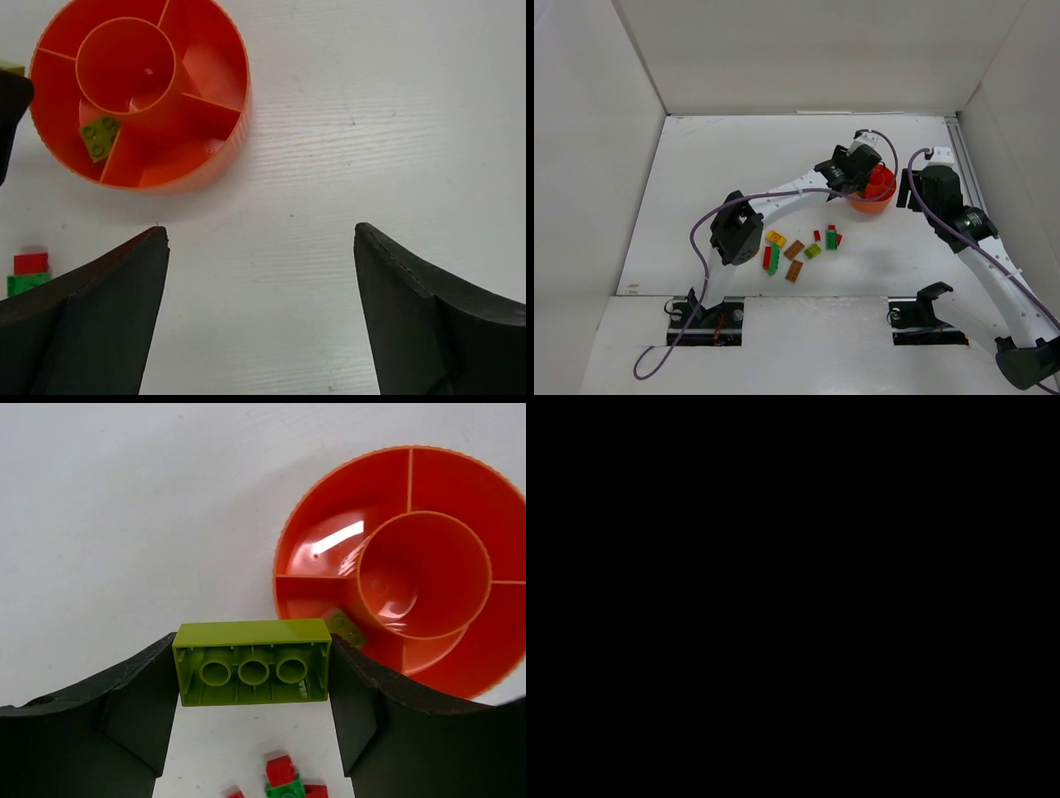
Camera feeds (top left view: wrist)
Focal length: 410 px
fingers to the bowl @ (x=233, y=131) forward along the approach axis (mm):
115
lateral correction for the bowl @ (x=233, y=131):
left
